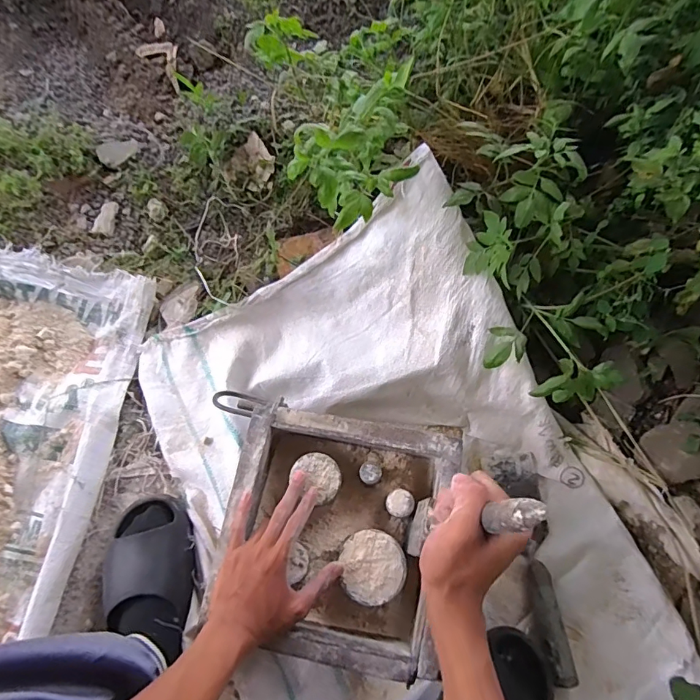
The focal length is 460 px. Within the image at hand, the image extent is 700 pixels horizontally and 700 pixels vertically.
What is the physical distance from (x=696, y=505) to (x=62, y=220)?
1.06 metres

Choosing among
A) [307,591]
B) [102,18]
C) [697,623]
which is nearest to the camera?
[307,591]

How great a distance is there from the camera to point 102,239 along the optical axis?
80.3 cm

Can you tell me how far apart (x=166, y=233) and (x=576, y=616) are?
0.84m

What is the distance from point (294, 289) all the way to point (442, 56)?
1.252 feet

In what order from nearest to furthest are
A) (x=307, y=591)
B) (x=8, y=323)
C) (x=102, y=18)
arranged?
(x=307, y=591) → (x=8, y=323) → (x=102, y=18)

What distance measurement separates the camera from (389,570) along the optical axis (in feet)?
1.64

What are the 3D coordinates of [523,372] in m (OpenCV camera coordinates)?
(0.228, 0.030, 0.609)

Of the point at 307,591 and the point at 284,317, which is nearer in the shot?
the point at 307,591

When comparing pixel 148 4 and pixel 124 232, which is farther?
pixel 148 4

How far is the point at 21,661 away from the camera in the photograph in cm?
33.0

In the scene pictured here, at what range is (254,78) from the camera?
34.83 inches

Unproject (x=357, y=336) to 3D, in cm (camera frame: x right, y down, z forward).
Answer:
(1.0, -1.9, 65.1)

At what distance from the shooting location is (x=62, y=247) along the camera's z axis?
782mm

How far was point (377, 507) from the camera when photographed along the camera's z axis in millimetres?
567

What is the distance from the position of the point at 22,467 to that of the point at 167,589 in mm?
287

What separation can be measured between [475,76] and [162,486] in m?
0.72

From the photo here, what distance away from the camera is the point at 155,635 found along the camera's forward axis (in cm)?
51.7

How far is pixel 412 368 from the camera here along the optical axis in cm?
61.3

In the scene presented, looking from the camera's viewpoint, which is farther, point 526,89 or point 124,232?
point 124,232

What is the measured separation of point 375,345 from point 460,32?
1.445ft

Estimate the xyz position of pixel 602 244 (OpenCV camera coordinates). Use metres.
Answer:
(0.328, -0.137, 0.600)

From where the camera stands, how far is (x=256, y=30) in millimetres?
586
